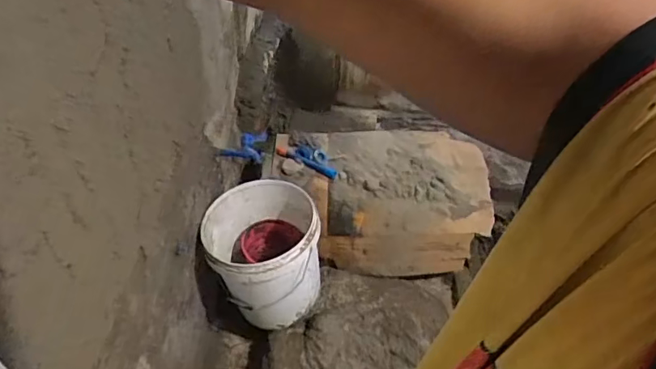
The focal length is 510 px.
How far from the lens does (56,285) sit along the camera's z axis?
705 millimetres

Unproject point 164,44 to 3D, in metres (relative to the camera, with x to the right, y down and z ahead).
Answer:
(-0.314, -0.268, 0.986)

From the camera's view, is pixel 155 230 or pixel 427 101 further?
pixel 155 230

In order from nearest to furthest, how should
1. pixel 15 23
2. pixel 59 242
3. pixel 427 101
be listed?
pixel 427 101, pixel 15 23, pixel 59 242

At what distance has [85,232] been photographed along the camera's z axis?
30.48 inches

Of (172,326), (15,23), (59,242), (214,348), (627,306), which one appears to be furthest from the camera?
(214,348)

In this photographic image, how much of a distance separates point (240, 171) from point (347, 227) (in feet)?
1.239

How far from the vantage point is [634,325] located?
0.191 metres

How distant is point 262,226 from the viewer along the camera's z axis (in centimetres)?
148.1

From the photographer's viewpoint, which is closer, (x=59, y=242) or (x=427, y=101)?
(x=427, y=101)

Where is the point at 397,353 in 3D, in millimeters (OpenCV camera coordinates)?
(193, 470, 1431)

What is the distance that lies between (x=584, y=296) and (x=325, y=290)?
1362 millimetres

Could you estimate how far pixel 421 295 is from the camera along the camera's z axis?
149.0cm

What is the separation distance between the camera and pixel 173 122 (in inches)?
41.50

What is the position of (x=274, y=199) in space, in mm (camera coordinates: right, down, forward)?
(-148, 42, 1432)

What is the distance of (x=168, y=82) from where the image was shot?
102.2 cm

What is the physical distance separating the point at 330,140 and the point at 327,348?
2.050 ft

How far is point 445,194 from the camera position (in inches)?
59.27

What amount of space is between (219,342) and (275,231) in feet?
1.185

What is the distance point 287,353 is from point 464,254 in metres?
0.594

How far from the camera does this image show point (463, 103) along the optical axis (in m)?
0.297

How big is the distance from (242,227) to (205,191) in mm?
206
